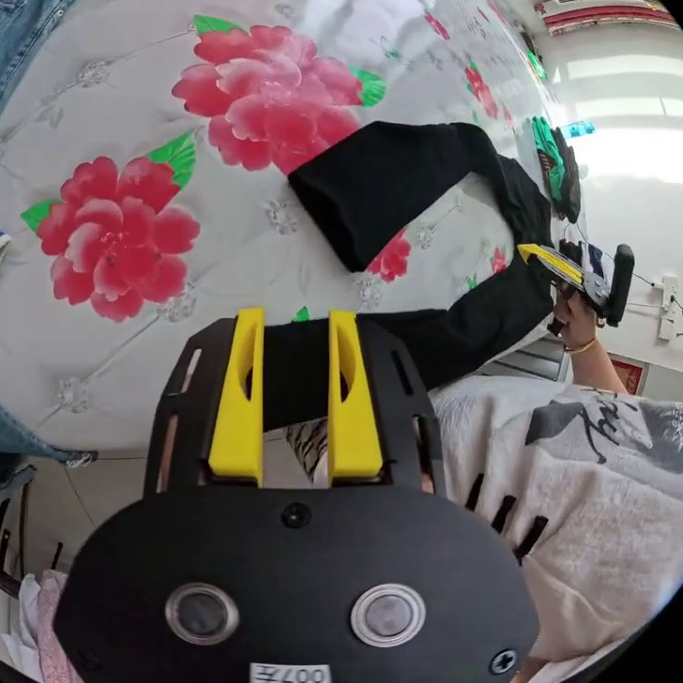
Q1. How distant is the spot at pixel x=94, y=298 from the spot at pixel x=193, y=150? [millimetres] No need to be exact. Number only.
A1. 153

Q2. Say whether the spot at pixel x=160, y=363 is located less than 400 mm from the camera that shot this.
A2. yes

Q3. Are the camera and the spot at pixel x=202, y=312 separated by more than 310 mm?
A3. no

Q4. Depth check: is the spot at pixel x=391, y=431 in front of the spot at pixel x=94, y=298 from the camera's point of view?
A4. yes

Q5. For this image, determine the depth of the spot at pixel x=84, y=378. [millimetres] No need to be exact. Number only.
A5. 151

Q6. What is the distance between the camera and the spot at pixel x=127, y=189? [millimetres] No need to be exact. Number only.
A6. 142

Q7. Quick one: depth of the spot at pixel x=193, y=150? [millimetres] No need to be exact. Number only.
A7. 163

